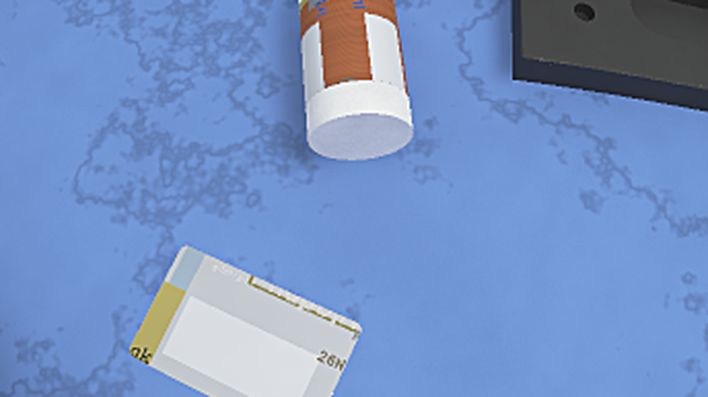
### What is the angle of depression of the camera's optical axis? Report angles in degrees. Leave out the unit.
69

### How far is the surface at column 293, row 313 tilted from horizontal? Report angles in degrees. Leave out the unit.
0

